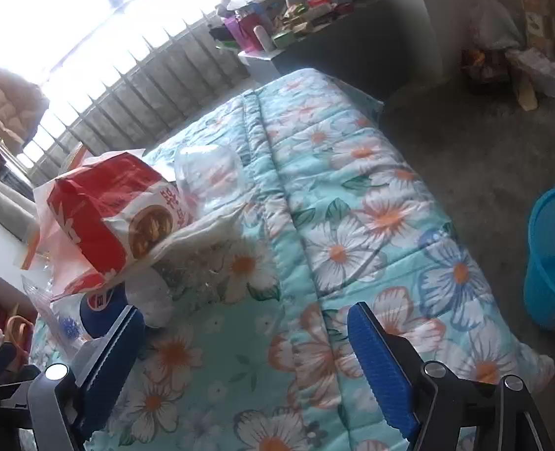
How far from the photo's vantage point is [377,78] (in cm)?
106.7

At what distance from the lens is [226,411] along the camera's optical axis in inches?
7.19

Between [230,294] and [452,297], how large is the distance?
0.173 m

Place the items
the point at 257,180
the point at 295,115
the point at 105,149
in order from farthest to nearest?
1. the point at 105,149
2. the point at 295,115
3. the point at 257,180

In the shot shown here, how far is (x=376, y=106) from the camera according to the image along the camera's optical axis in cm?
59.1

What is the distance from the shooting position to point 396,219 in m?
0.228

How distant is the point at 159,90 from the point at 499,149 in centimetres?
218.3

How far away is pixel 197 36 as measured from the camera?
6.116ft

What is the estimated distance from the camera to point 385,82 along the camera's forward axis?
1.092m

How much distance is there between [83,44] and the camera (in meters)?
1.563

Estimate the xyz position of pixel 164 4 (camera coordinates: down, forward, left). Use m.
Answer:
(-1.592, 1.624, 0.756)

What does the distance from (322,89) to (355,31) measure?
2.480 ft

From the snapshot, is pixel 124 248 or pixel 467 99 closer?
pixel 124 248

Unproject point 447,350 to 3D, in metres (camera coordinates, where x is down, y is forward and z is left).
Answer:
(0.075, 0.154, -0.106)

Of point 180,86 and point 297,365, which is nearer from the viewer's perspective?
point 297,365

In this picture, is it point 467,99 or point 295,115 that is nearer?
point 295,115

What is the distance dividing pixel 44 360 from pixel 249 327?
0.352m

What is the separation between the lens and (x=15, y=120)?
1310 mm

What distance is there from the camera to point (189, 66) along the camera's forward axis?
1988 mm

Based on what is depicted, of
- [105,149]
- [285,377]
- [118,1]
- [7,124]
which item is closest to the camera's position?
[285,377]

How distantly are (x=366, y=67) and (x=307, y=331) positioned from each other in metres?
1.114

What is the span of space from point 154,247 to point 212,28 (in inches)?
68.78

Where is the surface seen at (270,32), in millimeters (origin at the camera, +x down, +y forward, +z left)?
(-704, 944, 10)
